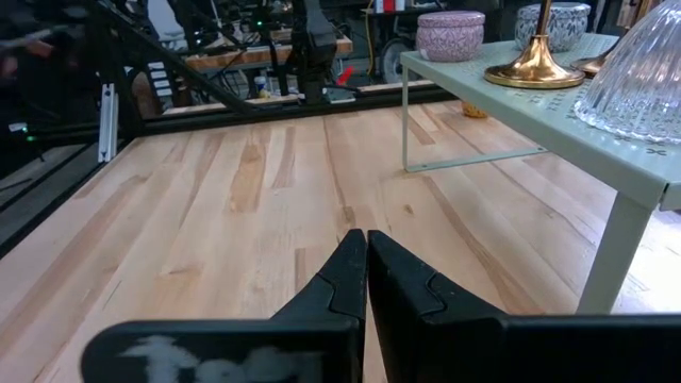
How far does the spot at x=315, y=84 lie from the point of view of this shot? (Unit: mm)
Approximately 682 mm.
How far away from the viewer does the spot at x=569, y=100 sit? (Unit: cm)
Approximately 20.5 cm.
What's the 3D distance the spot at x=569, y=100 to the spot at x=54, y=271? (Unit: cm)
Approximately 46.2 cm.
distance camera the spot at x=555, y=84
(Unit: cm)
Approximately 22.7 cm.
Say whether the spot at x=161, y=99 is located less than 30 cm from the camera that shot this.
Nope.
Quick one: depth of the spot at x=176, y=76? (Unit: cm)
Approximately 72.9 cm.
